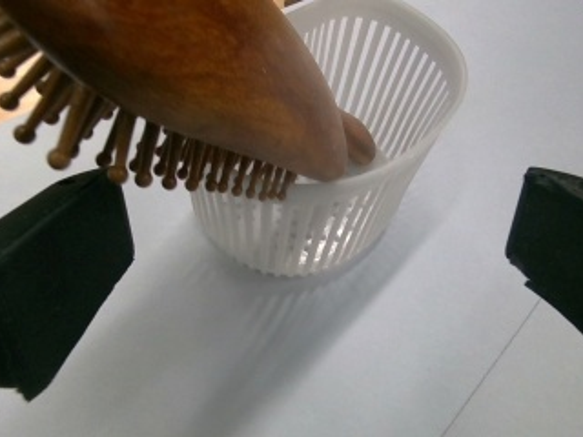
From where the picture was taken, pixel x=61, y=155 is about 1.8 inches away.
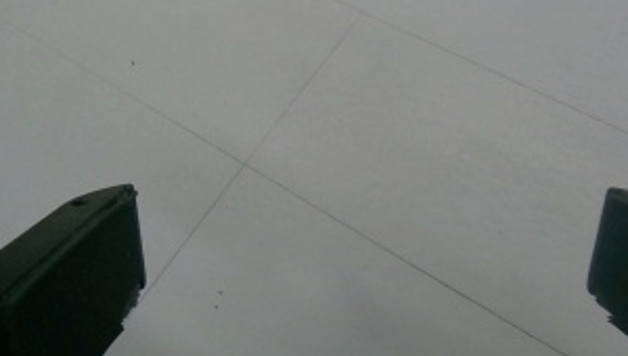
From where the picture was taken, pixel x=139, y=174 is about 7.5 inches away.
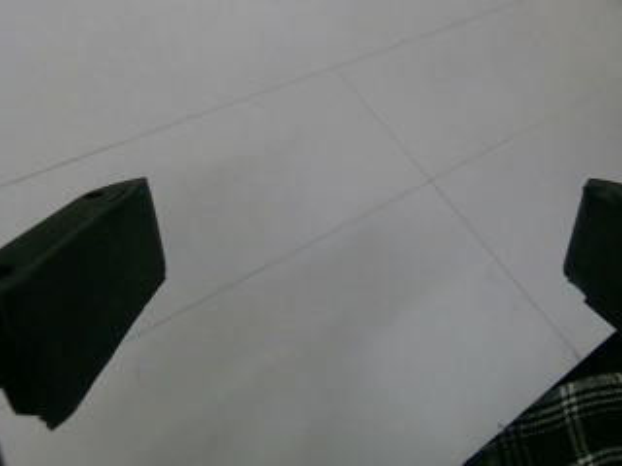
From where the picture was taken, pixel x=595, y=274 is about 3.3 inches away.
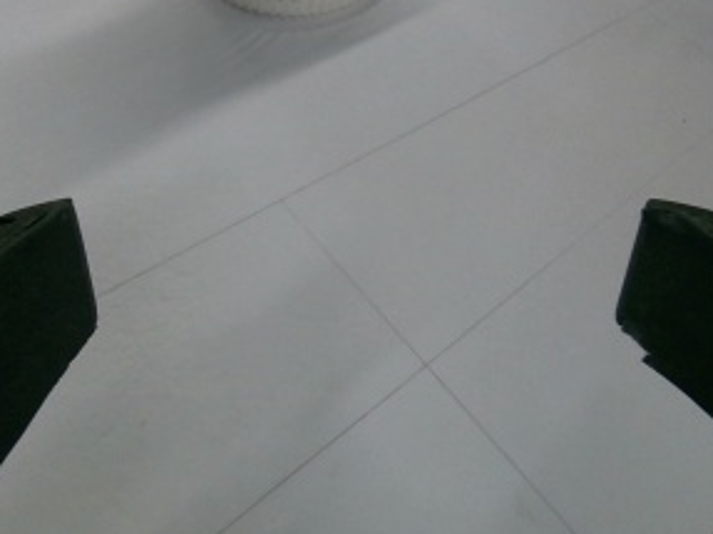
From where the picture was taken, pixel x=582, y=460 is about 7.9 inches away.
